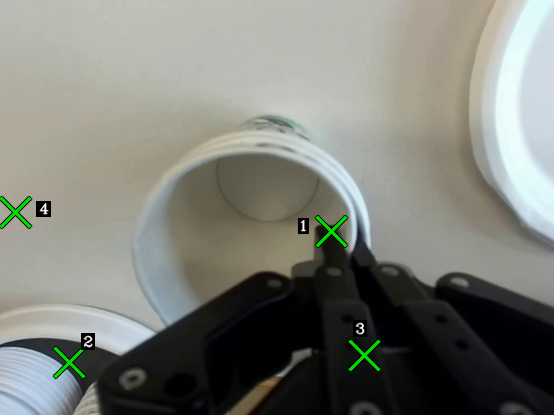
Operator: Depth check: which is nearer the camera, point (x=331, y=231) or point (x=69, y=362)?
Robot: Point (x=331, y=231).
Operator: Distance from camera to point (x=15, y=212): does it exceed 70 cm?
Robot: No.
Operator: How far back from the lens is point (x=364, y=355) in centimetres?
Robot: 8.6 cm.
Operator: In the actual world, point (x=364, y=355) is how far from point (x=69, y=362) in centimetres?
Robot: 30.8 cm.
